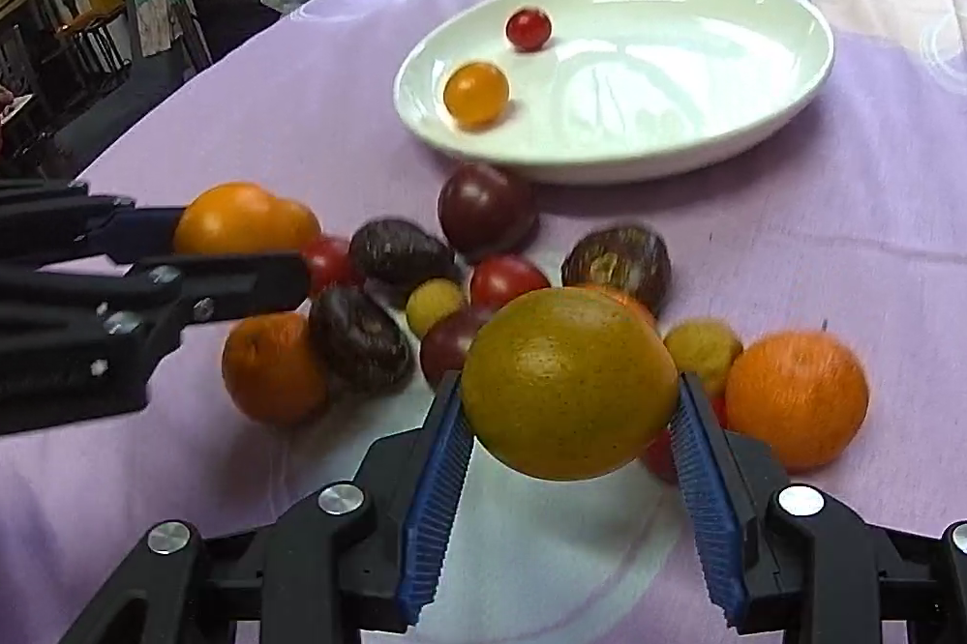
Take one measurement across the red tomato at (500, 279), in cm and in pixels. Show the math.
Real size ≈ 2.7 cm
Edges: (468, 293), (535, 265)
Size in pixels = √((535 - 468)² + (293 - 265)²) = 73 px
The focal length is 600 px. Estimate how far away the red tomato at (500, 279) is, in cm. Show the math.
Depth = focal length · real size / size in pixels = 600 · 2.7 / 73 = 22.2 cm
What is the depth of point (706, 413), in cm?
9.9
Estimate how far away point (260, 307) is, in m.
0.15
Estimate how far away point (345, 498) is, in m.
0.07
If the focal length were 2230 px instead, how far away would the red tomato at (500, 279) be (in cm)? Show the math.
Depth = focal length · real size / size in pixels = 2230 · 2.7 / 73 = 82.5 cm
